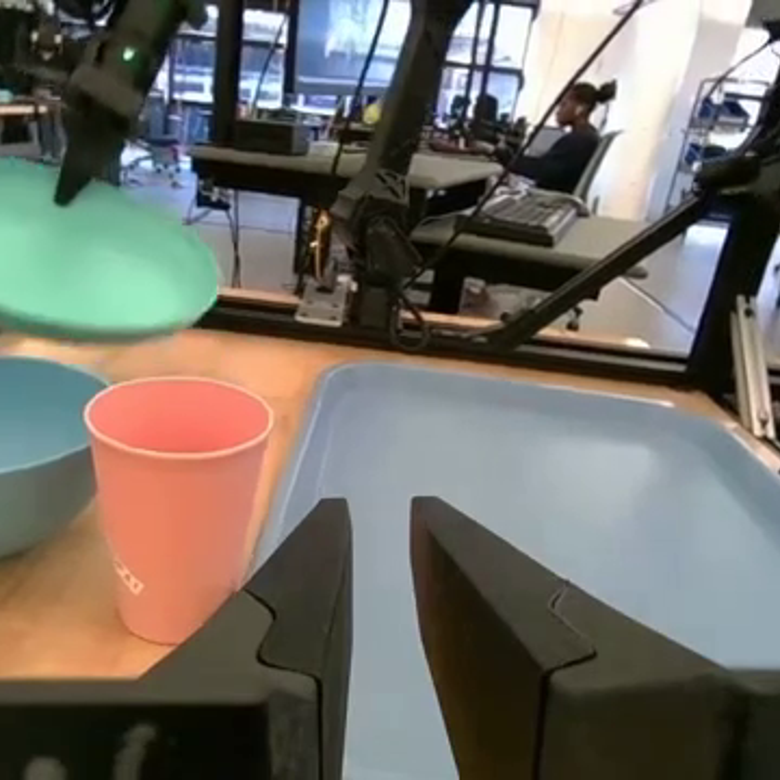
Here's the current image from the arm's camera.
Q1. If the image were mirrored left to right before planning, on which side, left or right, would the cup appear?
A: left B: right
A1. B

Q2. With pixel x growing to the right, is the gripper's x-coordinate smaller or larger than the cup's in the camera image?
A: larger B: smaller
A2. A

